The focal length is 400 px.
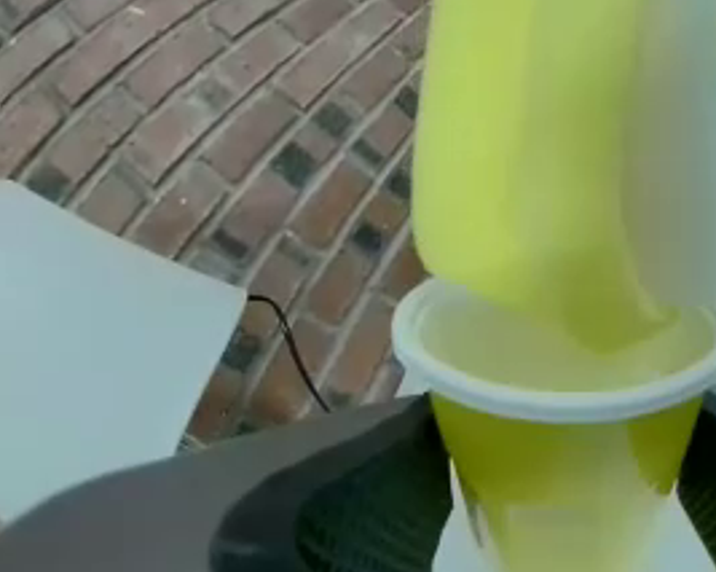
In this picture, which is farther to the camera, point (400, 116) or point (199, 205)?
point (400, 116)

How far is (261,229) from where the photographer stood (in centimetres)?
45.4

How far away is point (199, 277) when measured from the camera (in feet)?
0.948

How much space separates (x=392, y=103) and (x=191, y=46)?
0.254 m

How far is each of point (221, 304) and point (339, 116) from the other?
1.056ft

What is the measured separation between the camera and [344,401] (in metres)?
0.467

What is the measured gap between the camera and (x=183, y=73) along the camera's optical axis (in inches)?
16.94

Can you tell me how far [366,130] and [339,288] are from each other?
7.79 inches

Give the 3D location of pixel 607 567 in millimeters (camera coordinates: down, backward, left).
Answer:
(79, -87, -55)

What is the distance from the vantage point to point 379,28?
1.709 feet

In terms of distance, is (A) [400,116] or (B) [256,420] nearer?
(B) [256,420]

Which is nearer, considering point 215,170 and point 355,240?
point 215,170

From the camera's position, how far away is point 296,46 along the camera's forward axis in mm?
477

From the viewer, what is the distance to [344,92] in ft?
1.635

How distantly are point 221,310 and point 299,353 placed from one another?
215 mm

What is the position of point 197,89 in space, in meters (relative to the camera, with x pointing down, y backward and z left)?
(-0.196, -0.436, 0.187)

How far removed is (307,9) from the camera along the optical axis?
48.3 centimetres
